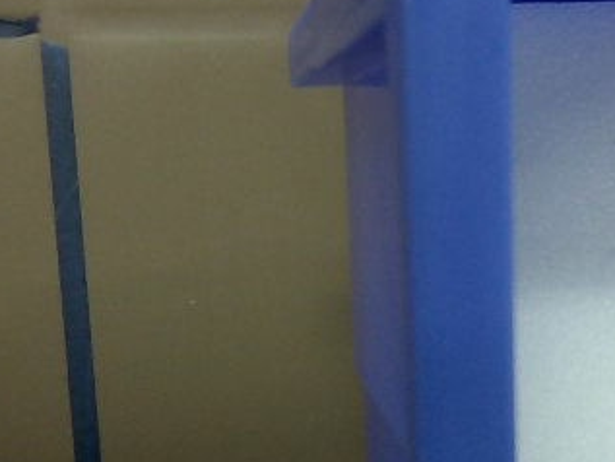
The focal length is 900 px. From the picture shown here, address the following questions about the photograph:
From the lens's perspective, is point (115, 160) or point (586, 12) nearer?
point (586, 12)

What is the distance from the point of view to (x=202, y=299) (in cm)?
34.6

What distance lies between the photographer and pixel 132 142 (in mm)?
345

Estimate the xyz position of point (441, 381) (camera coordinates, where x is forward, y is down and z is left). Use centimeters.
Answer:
(10.1, 1.7, -1.5)

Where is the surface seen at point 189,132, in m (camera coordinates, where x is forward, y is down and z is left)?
(0.344, -0.036, 0.044)

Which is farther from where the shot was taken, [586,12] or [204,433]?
[204,433]

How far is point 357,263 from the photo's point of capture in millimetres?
337

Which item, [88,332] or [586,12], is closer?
[586,12]

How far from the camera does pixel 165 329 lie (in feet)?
1.138

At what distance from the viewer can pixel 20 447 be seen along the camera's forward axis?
1.146ft

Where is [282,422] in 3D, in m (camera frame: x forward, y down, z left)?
(0.347, 0.074, 0.010)

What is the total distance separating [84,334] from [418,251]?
0.884ft

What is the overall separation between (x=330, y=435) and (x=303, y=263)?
0.068 metres

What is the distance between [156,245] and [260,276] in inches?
1.61

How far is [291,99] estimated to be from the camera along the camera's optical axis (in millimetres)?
343

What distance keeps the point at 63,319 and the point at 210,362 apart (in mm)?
57

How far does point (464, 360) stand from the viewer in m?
0.101

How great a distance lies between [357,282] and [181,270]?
6.7 cm

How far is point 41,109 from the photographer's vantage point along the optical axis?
1.134ft

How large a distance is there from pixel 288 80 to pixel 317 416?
12.9 cm

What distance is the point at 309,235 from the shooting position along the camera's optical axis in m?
0.345
